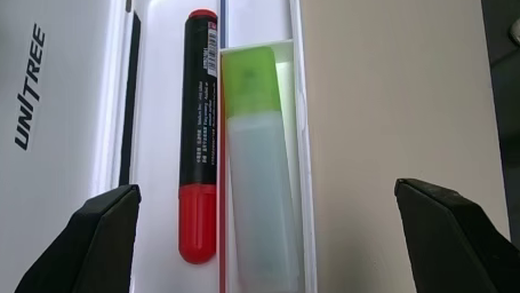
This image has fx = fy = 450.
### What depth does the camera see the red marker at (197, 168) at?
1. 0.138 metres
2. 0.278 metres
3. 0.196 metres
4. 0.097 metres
3. 0.196 metres

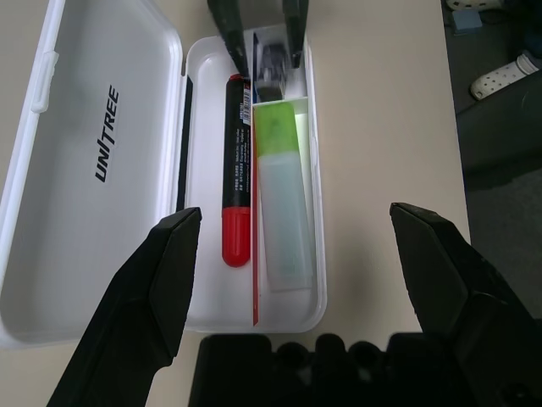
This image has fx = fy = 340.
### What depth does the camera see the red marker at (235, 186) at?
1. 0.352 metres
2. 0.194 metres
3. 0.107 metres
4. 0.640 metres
2. 0.194 metres

